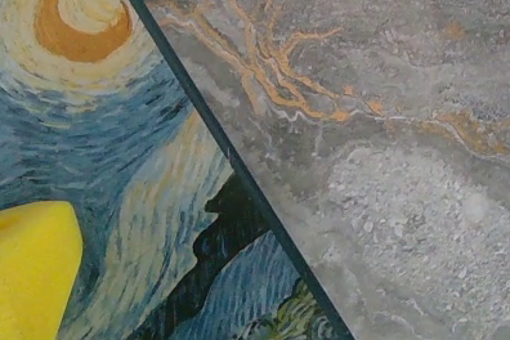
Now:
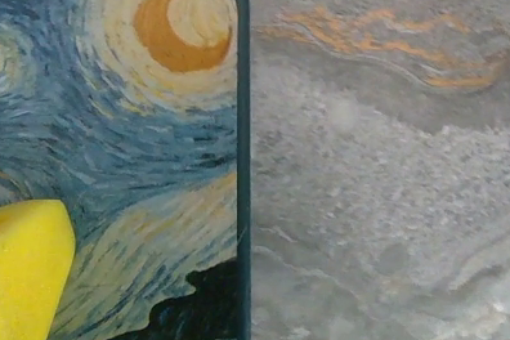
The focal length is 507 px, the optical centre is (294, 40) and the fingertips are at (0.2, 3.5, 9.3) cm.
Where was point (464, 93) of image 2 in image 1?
out of view
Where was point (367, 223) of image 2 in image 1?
[484, 305]
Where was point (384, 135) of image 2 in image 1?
[505, 229]
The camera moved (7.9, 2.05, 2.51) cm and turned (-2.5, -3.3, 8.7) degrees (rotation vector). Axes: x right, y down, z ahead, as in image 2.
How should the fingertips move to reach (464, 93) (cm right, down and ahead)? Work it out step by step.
In image 1: out of view, so can't triangulate
Estimated depth ~ 19.2 cm
Right of the camera = (x - centre x) * depth / focal length = (464 - 294) * 19.2 / 507 = 6.4 cm
Down from the camera = (y - centre y) * depth / focal length = (93 - 40) * 19.2 / 507 = 2.0 cm
From the fingertips = (right, down, depth) - fingertips = (6.4, 2.0, 19.2) - (0.2, 3.5, 9.3) = (6.2, -1.5, 9.9) cm
Between the fingers? no
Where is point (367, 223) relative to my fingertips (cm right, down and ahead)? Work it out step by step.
In image 1: (484, 305)
Lens distortion: small
Corrected for the turn = (484, 305) rotated by (2.5, 3.3, -8.7) degrees = (551, 250)
Shift in x = 551 - 367 = 184 px
Pixels from centre = 551 - 294 = 257 px
Depth = (focal length * move right - pixels from centre * move ahead) / shift = (507 * 7.9 - 257 * 2.51) / 184 = (4005.3 - 645.07) / 184 = 3360.23 / 184 = 18.3 cm
Right of the camera = (x - centre x) * depth / focal length = (367 - 294) * 18.3 / 507 = 2.6 cm
Down from the camera = (y - centre y) * depth / focal length = (223 - 40) * 18.3 / 507 = 6.6 cm
From the fingertips = (right, down, depth) - fingertips = (2.6, 6.6, 18.3) - (0.2, 3.5, 9.3) = (2.4, 3.1, 9.0) cm
Between the fingers? no
